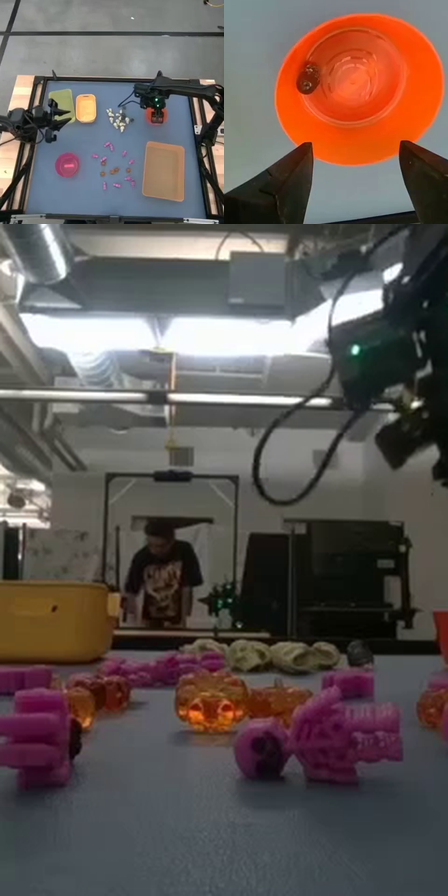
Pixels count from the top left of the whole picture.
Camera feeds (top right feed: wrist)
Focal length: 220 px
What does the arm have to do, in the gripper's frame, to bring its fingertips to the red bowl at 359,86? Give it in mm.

Looks like 10mm to the right, 15mm up and 91mm forward.

